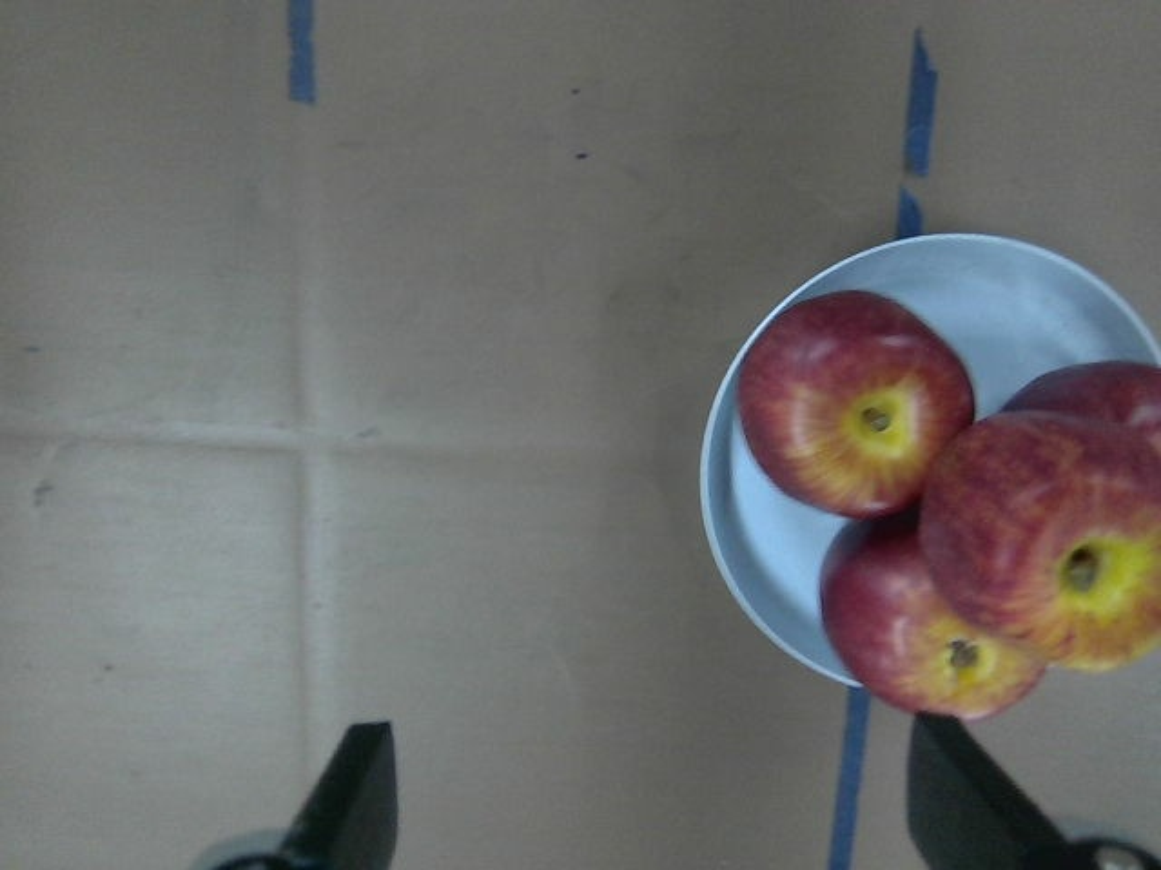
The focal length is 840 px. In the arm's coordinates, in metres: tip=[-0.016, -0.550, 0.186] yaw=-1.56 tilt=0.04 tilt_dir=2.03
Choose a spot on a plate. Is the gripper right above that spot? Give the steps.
Plate: pixel (1018, 309)
Going straight down, the gripper lands at: (633, 523)
Gap right in the image ≈ 0.149 m
Gap up in the image ≈ 0.086 m
Image right, in the arm's axes = (cos(yaw), sin(yaw)) = (cos(-1.56), sin(-1.56)) = (0.011, -1.000)
Image up, in the arm's axes = (-sin(yaw), cos(yaw)) = (1.000, 0.011)
Move = gap right × image right + gap up × image up = 0.149 × (0.011, -1.000) + 0.086 × (1.000, 0.011) = (0.088, -0.148) m
Target = tip + move = (-0.016, -0.550) + (0.088, -0.148) = (0.072, -0.698) m
Distance to move = √(0.088² + (-0.148)²) = 0.172 m
Lined up (within 0.02 m)? 0.172 ≥ 0.02, so no
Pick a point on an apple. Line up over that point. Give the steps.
Apple: pixel (853, 394)
Going straight down, the gripper lands at: (633, 523)
Gap right in the image ≈ 0.069 m
Gap up in the image ≈ 0.058 m
Image right, in the arm's axes = (cos(yaw), sin(yaw)) = (cos(-1.56), sin(-1.56)) = (0.011, -1.000)
Image up, in the arm's axes = (-sin(yaw), cos(yaw)) = (1.000, 0.011)
Move = gap right × image right + gap up × image up = 0.069 × (0.011, -1.000) + 0.058 × (1.000, 0.011) = (0.059, -0.068) m
Target = tip + move = (-0.016, -0.550) + (0.059, -0.068) = (0.043, -0.618) m
Distance to move = √(0.059² + (-0.068)²) = 0.090 m
Already lined up (within 0.02 m)? 0.090 ≥ 0.02, so no
